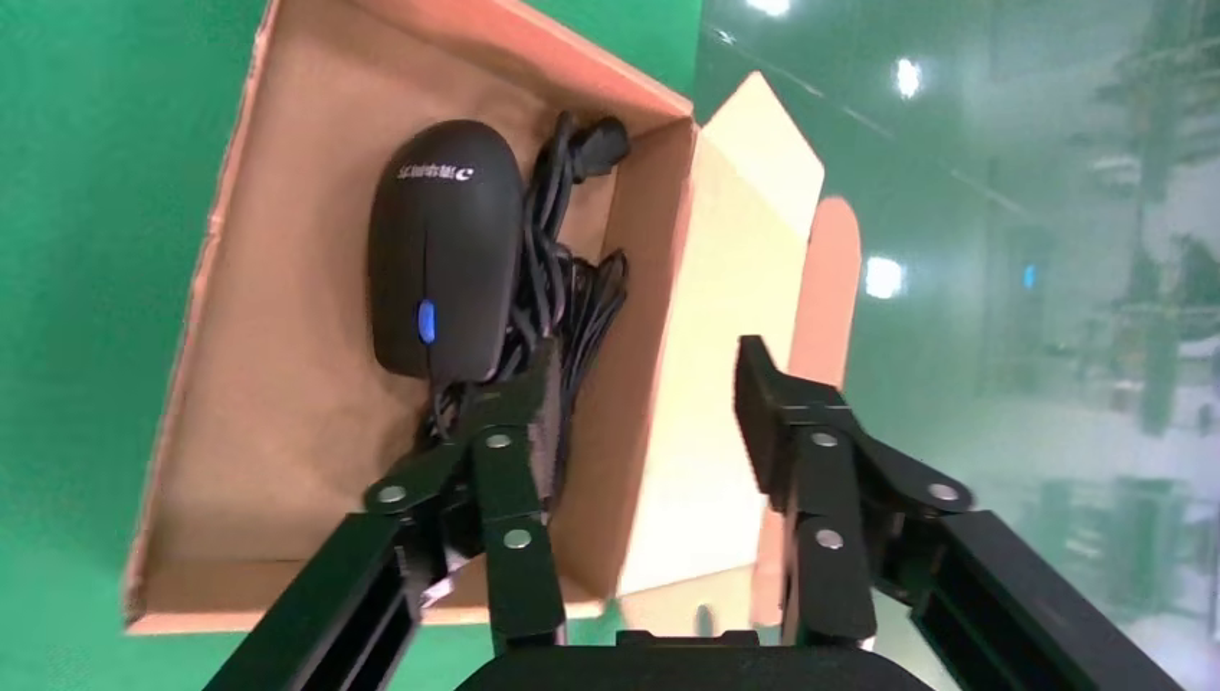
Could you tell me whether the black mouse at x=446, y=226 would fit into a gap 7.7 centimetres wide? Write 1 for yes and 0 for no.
1
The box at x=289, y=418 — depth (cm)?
Looking through the camera, the box at x=289, y=418 is about 20.1 centimetres away.
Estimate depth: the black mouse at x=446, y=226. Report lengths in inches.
The black mouse at x=446, y=226 sits 8.0 inches from the camera.
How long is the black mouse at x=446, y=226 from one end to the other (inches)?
Taking its longest dimension, the black mouse at x=446, y=226 measures about 3.4 inches.
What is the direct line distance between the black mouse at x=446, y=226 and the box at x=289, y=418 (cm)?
The box at x=289, y=418 lies at a distance from the black mouse at x=446, y=226 of about 8.0 centimetres.
